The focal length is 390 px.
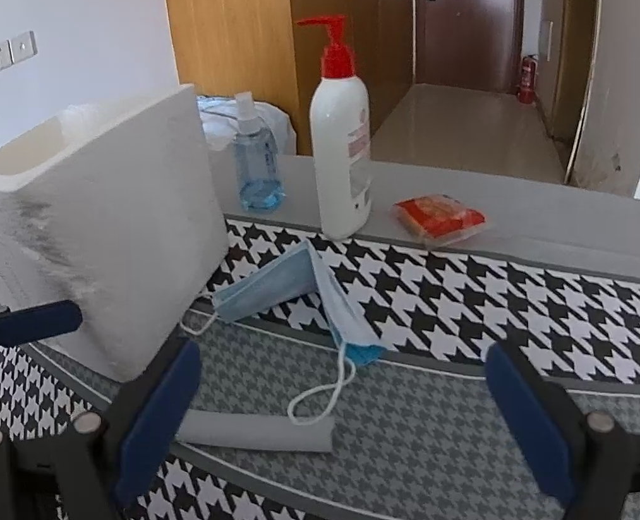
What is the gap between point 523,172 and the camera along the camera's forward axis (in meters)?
1.938

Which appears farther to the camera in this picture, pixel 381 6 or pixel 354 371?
pixel 381 6

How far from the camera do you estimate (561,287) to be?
0.283 meters

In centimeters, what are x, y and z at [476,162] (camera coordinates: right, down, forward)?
(90.6, -56.1, 206.4)

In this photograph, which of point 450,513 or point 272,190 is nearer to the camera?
point 450,513

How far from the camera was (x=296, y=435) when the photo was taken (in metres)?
0.207

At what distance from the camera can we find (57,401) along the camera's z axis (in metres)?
0.237

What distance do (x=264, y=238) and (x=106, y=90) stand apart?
1.235m

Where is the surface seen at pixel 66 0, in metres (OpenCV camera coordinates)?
(-0.870, -0.838, 0.863)

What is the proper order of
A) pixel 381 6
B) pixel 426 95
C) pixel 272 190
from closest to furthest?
pixel 272 190, pixel 381 6, pixel 426 95

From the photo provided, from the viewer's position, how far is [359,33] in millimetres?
1838

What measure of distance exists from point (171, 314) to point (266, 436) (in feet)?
0.413

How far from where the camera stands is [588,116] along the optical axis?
4.850 feet

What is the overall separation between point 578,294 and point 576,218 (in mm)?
125

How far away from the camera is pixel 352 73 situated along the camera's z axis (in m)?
0.286

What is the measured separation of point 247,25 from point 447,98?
230.9cm

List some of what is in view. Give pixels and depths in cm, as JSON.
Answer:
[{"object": "face mask", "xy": [284, 278], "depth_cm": 29.1}, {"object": "bench", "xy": [468, 310], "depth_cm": 27.9}, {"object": "white foam box", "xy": [88, 221], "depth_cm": 19.5}]

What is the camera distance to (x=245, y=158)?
1.248 feet
